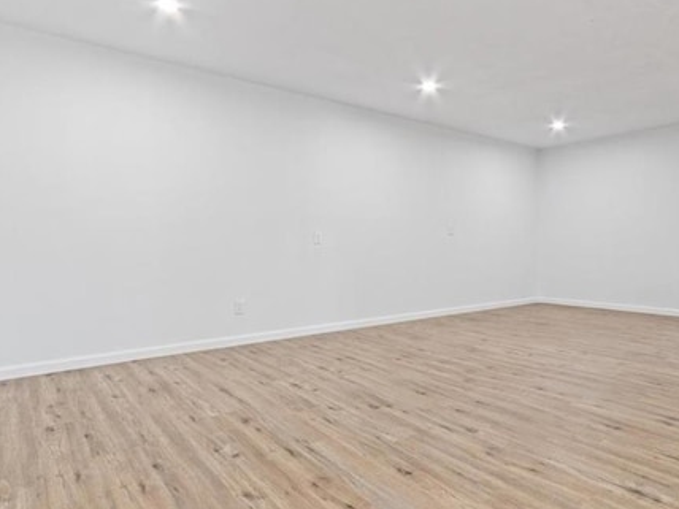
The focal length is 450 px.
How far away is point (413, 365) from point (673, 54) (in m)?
3.50

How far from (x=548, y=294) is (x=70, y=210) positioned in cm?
680

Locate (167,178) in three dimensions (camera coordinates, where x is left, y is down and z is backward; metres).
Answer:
(1.53, -0.70, -4.32)

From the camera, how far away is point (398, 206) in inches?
230

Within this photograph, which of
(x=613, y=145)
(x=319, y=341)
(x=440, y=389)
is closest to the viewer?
(x=440, y=389)

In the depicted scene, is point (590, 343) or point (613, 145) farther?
point (613, 145)

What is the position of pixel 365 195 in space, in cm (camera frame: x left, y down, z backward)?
(-35, -73, -555)

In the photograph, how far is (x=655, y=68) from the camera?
3.91 metres

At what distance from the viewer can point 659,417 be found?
2434 millimetres

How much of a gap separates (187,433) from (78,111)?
9.40ft

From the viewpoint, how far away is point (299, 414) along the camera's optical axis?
8.99 feet

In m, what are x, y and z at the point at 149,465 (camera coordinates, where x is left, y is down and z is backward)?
(0.83, 0.94, -2.18)

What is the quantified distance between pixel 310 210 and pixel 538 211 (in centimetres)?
449

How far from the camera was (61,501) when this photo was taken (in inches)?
75.5

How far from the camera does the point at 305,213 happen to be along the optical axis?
5.09 meters

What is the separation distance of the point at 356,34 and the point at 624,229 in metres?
5.20

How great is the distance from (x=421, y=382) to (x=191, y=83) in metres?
3.42

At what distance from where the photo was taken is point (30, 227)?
3789 millimetres

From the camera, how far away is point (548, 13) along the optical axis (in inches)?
120

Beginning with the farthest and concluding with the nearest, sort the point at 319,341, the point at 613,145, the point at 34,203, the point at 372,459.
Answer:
the point at 613,145, the point at 319,341, the point at 34,203, the point at 372,459

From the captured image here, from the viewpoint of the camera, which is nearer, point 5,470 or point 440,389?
point 5,470

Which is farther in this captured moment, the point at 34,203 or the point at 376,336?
the point at 376,336

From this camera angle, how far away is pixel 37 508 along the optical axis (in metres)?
1.89
